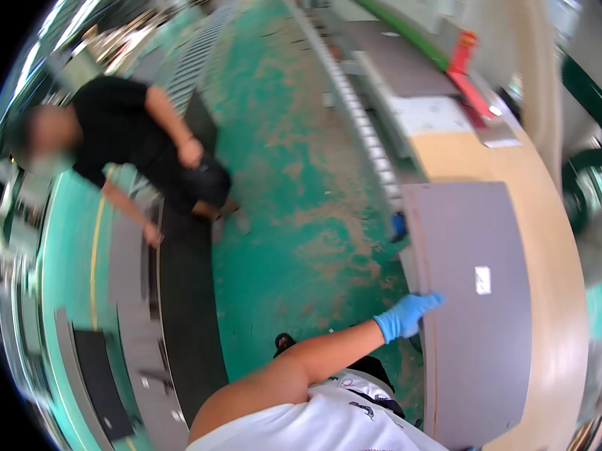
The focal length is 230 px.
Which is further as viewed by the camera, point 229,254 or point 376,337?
point 229,254

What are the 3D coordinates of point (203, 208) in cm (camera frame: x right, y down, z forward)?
(-61.1, -10.3, 134.0)

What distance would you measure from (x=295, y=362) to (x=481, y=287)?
1.390 ft

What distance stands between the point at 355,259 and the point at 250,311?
2.499 ft

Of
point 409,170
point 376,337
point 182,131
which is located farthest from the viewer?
point 409,170

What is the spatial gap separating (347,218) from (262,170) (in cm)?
75.8

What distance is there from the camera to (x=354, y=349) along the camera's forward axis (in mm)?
374

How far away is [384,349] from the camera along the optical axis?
112.0cm

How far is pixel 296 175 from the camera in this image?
1707mm

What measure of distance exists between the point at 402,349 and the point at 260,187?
1480mm

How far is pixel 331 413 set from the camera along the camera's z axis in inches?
7.58

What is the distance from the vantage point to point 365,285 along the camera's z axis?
1.32m

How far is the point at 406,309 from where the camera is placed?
0.39 meters

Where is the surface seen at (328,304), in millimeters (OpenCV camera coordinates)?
(162, 495, 1376)

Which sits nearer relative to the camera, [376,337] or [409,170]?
[376,337]

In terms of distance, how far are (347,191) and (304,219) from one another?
40.6 cm

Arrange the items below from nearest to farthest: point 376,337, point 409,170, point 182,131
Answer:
point 376,337 → point 182,131 → point 409,170

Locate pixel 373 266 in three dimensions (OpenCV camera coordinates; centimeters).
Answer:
(45.1, 26.1, 137.9)

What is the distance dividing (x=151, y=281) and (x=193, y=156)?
32.38 inches

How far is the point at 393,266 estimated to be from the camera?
4.525 ft

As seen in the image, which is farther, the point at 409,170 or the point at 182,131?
the point at 409,170

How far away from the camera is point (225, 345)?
1348 mm

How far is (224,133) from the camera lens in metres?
1.92
